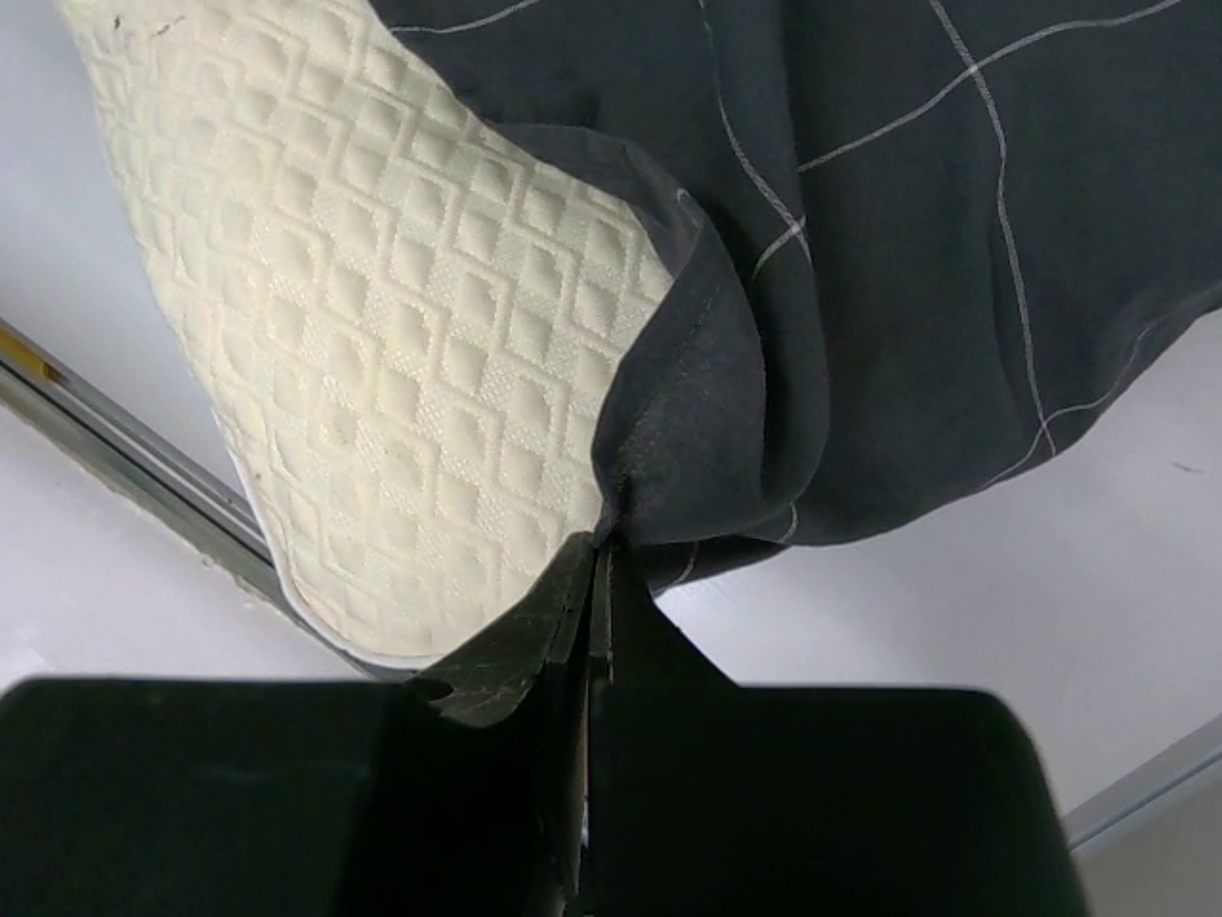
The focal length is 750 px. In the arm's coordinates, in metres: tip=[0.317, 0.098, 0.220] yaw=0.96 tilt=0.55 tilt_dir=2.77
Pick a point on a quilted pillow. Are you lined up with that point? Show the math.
Quilted pillow: at (405, 306)
Where the gripper would land: (684, 348)
Offset right in the picture ≈ -0.052 m
Offset up in the picture ≈ 0.042 m
Picture right, in the arm's axes = (cos(yaw), sin(yaw)) = (cos(0.96), sin(0.96)) = (0.574, 0.819)
Picture up, in the arm's axes = (-sin(yaw), cos(yaw)) = (-0.819, 0.574)
Move = offset right * picture right + offset up * picture up = -0.052 * (0.574, 0.819) + 0.042 * (-0.819, 0.574) = (-0.064, -0.018) m
Goal = tip + move = (0.317, 0.098) + (-0.064, -0.018) = (0.253, 0.080) m
Length of the move = sqrt((-0.064)^2 + (-0.018)^2) = 0.066 m
Lined up (within 0.02 m)? 0.066 >= 0.02, so no
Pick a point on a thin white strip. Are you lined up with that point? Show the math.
Thin white strip: at (1045, 33)
Where the gripper would land: (684, 348)
Offset right in the picture ≈ 0.103 m
Offset up in the picture ≈ 0.109 m
Picture right, in the arm's axes = (cos(yaw), sin(yaw)) = (cos(0.96), sin(0.96)) = (0.574, 0.819)
Picture up, in the arm's axes = (-sin(yaw), cos(yaw)) = (-0.819, 0.574)
Move = offset right * picture right + offset up * picture up = 0.103 * (0.574, 0.819) + 0.109 * (-0.819, 0.574) = (-0.030, 0.147) m
Goal = tip + move = (0.317, 0.098) + (-0.030, 0.147) = (0.287, 0.245) m
Length of the move = sqrt((-0.030)^2 + 0.147^2) = 0.150 m
Lined up (within 0.02 m)? 0.150 >= 0.02, so no
